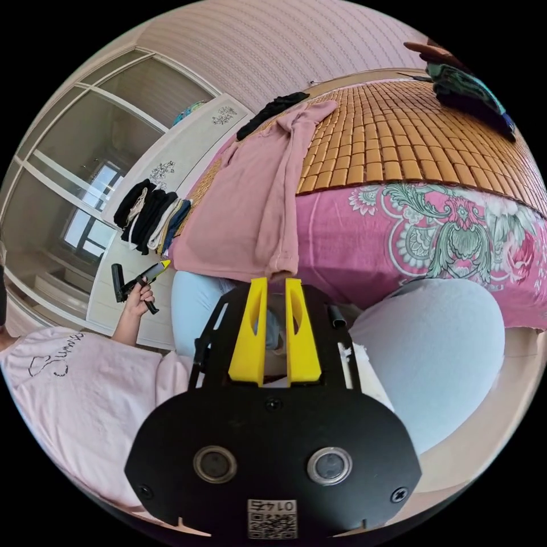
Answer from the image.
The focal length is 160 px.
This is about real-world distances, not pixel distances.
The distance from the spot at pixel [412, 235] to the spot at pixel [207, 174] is 142.7 centimetres.
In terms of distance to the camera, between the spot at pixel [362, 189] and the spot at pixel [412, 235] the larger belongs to the spot at pixel [362, 189].
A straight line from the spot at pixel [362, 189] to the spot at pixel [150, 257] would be 148.5 centimetres long.
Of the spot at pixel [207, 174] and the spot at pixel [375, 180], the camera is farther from the spot at pixel [207, 174].
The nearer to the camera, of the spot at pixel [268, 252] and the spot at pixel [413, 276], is the spot at pixel [413, 276].
